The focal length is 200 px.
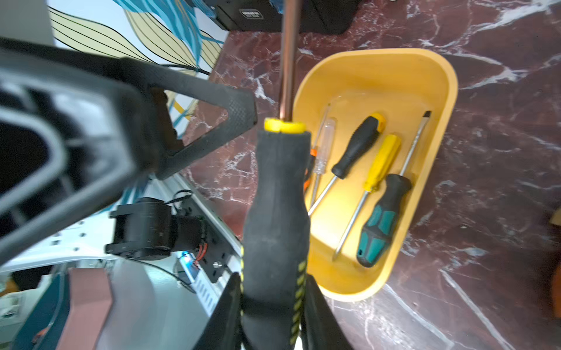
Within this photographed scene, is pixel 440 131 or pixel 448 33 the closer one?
pixel 440 131

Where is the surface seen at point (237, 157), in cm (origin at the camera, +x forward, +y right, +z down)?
(40.8, -7.9, -2.9)

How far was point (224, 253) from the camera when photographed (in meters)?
0.356

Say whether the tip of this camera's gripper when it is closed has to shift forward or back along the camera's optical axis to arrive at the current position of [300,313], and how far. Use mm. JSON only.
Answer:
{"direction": "back", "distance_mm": 27}

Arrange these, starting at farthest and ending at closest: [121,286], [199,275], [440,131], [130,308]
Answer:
[121,286] > [130,308] > [199,275] > [440,131]

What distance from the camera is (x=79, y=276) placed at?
55.4 cm

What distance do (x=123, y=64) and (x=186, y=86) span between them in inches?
1.57

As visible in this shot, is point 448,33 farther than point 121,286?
No

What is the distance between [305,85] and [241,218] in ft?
0.782

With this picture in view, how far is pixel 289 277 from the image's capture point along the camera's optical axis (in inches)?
2.55

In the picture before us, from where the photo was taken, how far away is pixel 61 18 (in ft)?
1.240

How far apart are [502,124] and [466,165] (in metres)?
0.048

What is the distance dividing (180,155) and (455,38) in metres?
0.325

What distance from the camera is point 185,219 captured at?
1.206 feet

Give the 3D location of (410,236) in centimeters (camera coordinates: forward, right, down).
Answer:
(21.8, 14.9, 6.6)

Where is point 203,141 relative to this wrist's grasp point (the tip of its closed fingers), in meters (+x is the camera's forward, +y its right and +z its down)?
(0.013, -0.040, -0.066)

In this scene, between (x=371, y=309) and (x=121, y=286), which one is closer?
(x=371, y=309)

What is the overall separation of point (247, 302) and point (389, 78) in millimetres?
266

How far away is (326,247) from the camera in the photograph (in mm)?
263

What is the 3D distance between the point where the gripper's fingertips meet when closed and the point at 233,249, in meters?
0.282

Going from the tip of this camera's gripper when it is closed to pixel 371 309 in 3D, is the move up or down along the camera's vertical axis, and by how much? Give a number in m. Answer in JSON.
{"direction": "down", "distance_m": 0.095}

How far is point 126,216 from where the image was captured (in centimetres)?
29.4

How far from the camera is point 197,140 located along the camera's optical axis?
0.110 m

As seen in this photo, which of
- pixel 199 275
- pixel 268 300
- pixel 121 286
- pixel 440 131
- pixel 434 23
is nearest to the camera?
pixel 268 300

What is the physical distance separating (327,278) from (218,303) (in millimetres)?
181

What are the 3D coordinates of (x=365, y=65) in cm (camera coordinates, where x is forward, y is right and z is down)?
(23.7, 10.8, -12.0)

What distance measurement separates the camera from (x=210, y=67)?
0.599 meters
